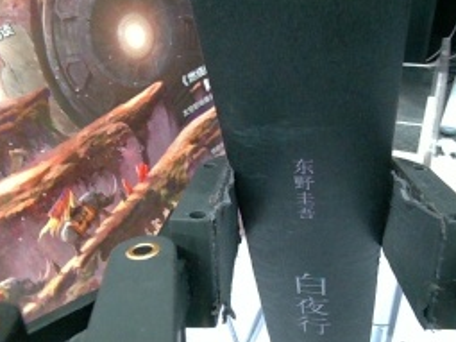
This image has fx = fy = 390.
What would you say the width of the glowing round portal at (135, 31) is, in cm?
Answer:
1.8 cm, roughly.
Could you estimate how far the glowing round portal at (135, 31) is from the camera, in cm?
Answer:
Roughly 19.5 cm from the viewpoint.
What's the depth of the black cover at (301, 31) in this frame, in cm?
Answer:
Estimated at 6.8 cm.
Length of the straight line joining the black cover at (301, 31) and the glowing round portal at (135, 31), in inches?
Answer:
Approximately 6.1 in.
